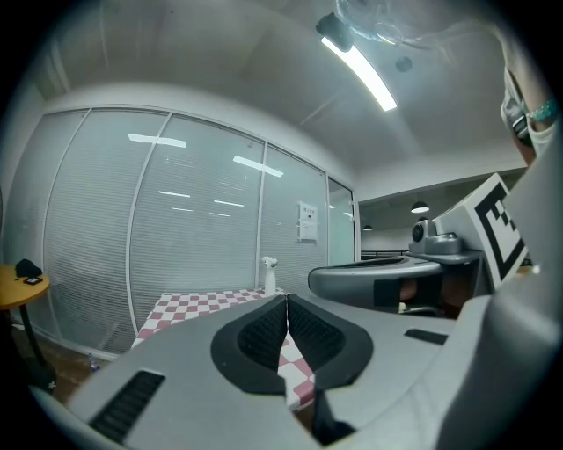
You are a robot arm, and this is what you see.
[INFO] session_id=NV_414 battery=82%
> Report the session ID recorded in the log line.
The session ID is NV_414.
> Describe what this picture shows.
A fisheye view past a gripper's dark jaws shows a room with a table covered in a red and white checked pattern, a glass partition with closed blinds, a round wooden table on the left and another gripper-like device with a black and white marker on the right.
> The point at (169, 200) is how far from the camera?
Maybe 0.86 m.
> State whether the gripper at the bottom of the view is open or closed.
The gripper is closed, or very nearly so, with its two jaws meeting at the tips.
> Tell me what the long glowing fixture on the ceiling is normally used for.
It is normally used to light up the room.
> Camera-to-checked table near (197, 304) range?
Roughly 0.69 m.
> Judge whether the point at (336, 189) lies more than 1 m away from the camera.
Yes.
